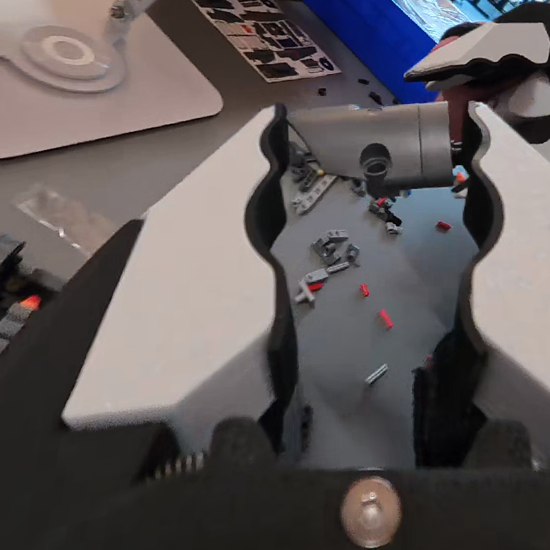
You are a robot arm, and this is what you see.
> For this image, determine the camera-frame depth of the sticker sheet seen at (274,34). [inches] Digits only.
23.9
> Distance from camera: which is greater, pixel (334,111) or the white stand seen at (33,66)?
white stand seen at (33,66)
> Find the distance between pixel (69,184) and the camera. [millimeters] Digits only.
359
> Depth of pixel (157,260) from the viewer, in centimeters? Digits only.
9.0
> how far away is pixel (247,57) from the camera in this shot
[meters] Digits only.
0.543
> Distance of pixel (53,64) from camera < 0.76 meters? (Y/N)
Y
